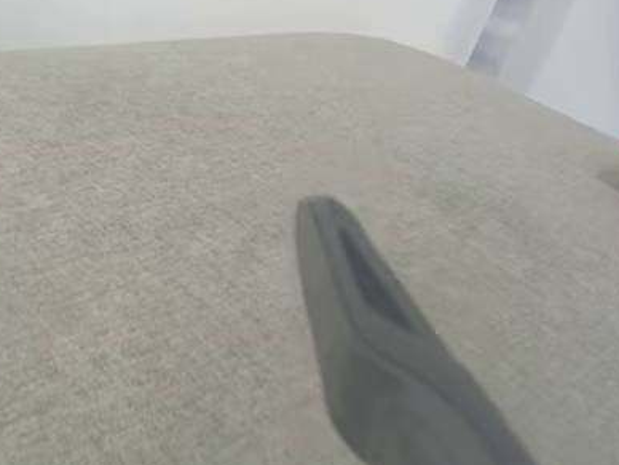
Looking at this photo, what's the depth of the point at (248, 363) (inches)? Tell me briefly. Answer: The point at (248, 363) sits 8.0 in from the camera.
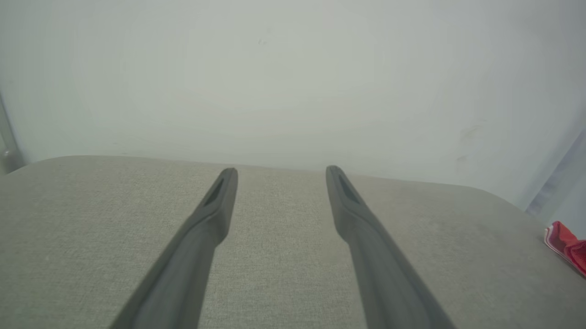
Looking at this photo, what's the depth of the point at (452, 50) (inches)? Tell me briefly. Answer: The point at (452, 50) sits 25.0 in from the camera.
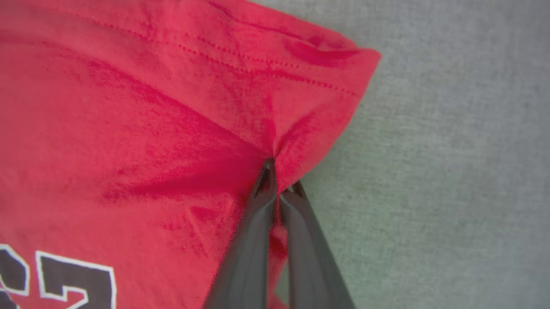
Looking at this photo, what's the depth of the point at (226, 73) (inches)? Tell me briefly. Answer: The point at (226, 73) sits 3.8 in from the camera.
